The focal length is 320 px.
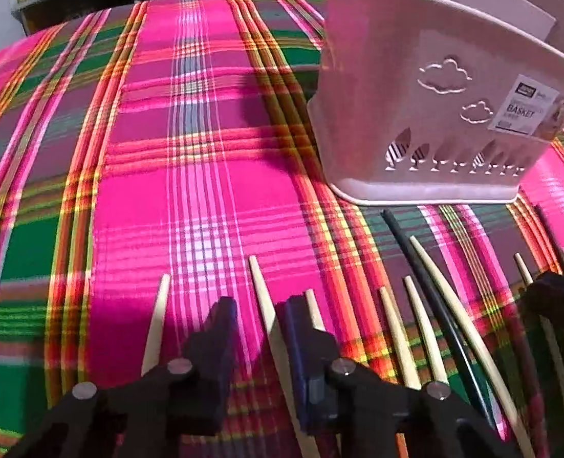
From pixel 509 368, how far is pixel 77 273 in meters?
0.219

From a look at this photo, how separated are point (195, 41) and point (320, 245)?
236 mm

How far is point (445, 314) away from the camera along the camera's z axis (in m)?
0.129

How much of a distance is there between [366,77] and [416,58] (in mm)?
22

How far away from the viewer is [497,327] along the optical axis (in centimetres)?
12.9

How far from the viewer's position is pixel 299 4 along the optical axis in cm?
33.6

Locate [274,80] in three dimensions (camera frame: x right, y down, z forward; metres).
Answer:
(-0.004, -0.111, 0.218)

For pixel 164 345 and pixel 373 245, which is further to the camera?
pixel 373 245

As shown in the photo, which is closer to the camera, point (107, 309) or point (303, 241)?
point (107, 309)

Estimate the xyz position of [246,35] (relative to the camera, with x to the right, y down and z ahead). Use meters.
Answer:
(-0.031, -0.188, 0.264)

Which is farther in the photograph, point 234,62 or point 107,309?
point 234,62

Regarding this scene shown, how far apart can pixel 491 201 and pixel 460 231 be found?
0.134 ft

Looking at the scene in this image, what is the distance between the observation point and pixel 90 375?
0.102 m

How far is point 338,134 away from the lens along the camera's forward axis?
0.151m

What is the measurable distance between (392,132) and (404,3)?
59 mm

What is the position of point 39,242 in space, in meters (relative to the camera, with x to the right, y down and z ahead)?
(-0.128, 0.008, 0.131)

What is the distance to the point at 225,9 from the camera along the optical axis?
307 mm

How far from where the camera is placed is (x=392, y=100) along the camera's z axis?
0.112 meters

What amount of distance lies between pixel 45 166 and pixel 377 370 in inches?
8.72

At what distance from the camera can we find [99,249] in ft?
0.438

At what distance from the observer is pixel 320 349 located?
0.089 m

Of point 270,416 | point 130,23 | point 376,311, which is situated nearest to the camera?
point 270,416

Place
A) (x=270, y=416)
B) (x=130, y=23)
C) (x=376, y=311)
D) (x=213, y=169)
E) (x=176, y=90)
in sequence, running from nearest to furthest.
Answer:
(x=270, y=416) → (x=376, y=311) → (x=213, y=169) → (x=176, y=90) → (x=130, y=23)
